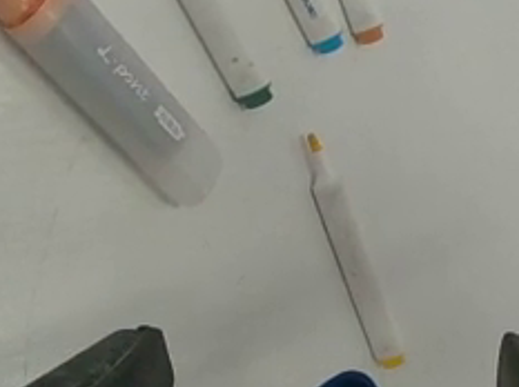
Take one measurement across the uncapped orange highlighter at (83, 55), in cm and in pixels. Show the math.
True size ≈ 2.2 cm
Opposite edges: (52, 83), (114, 30)
Size in pixels = √((114 - 52)² + (83 - 30)²) = 82 px
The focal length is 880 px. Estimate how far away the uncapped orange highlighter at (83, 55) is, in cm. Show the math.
Depth = focal length × true size / size in pixels = 880 × 2.2 / 82 = 23.6 cm
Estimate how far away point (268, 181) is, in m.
0.318
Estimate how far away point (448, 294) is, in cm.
43.6
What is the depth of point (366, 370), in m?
0.373
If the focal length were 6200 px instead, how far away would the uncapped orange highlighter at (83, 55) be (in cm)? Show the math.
Depth = focal length × true size / size in pixels = 6200 × 2.2 / 82 = 166.3 cm
